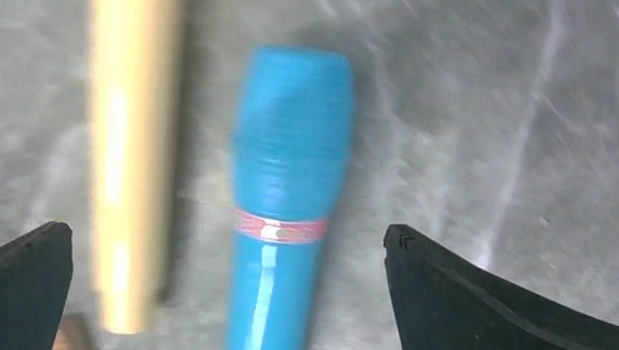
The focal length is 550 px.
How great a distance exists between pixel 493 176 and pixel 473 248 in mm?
31

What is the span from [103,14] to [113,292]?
11.8 centimetres

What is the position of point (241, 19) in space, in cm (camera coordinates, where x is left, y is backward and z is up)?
(2.9, -23.1, 6.6)

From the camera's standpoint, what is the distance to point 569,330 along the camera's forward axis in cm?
8.1

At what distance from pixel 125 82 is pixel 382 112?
10.4cm

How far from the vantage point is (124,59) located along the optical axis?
8.19 inches

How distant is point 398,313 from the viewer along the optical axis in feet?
0.459

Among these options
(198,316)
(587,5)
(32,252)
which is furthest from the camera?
(198,316)

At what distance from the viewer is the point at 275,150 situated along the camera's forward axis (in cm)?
19.5

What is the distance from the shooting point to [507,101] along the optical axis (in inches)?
8.63

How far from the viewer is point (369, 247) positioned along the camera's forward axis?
240mm

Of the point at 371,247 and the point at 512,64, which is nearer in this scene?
the point at 512,64

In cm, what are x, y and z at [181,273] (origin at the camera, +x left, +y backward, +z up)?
(6.1, -25.9, -4.7)

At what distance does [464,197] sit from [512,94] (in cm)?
4.4

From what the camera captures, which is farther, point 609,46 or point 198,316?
point 198,316

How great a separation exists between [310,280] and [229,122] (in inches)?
3.00

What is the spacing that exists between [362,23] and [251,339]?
0.441 feet

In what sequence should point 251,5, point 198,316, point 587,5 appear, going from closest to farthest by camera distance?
point 587,5 → point 251,5 → point 198,316

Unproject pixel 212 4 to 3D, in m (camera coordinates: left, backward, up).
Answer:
(0.042, -0.231, 0.073)

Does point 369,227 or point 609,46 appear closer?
point 609,46

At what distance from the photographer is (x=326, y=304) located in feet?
0.815

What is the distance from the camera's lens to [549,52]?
0.701 ft

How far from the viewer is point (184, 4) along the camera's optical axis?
23.3 centimetres
